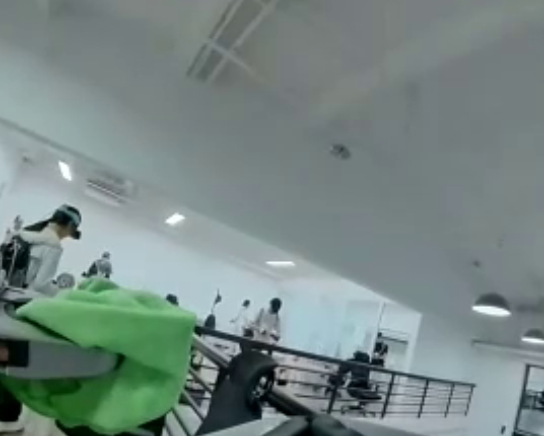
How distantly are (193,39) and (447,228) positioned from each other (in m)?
4.08

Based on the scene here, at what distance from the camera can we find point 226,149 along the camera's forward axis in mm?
3450

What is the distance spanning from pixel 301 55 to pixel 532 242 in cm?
392.3

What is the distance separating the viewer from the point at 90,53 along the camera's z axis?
2827 mm

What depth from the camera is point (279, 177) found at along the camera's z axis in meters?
3.70

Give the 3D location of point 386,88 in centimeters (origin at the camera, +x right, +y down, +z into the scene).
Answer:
(105.1, -126.2, 274.1)

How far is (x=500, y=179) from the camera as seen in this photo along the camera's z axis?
117.01 inches

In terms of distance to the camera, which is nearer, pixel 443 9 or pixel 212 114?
pixel 443 9

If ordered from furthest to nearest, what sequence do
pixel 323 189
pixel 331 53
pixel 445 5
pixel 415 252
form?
pixel 415 252
pixel 323 189
pixel 331 53
pixel 445 5

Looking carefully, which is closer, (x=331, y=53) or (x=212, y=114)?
(x=331, y=53)

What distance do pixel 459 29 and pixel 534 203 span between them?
2.40 m

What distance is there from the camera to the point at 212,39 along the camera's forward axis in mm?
2646

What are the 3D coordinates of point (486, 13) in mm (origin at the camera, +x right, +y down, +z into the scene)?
(1453, -1542, 1729)

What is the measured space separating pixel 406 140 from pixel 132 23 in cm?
308.6

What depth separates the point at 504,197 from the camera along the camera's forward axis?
315.1 centimetres

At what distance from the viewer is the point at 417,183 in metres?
3.71

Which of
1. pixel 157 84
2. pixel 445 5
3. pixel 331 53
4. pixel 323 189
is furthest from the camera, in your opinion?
pixel 323 189

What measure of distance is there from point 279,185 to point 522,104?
267.9 centimetres

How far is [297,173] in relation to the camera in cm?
376.9

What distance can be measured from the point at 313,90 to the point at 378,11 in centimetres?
110.3

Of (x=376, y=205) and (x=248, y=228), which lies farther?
(x=376, y=205)

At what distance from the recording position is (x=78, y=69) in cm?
279.5

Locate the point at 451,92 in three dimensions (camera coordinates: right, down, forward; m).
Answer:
(1.580, -1.197, 2.463)
